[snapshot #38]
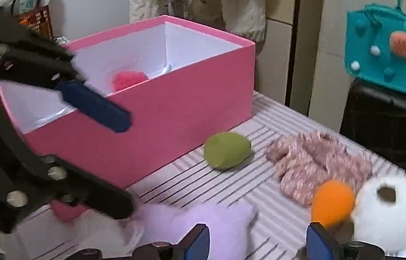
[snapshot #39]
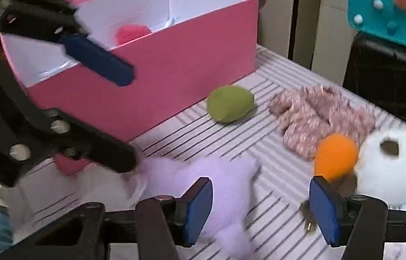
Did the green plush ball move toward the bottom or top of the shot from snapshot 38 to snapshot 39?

top

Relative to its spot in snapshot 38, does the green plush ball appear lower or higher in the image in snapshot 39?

higher

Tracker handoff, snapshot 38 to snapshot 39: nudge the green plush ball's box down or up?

up

